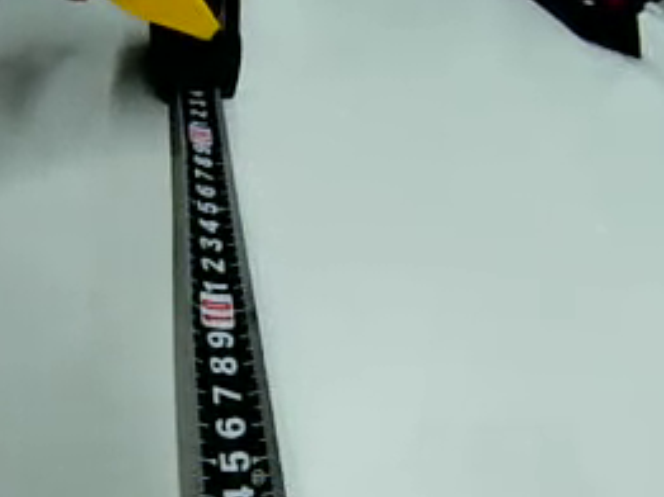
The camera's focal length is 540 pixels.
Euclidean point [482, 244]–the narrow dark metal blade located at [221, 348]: 11.4cm
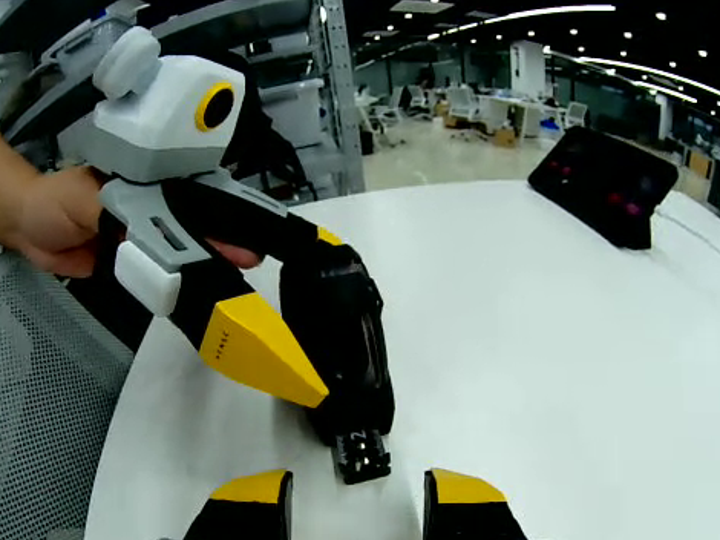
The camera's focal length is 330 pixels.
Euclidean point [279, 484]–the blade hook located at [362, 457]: 7.2cm
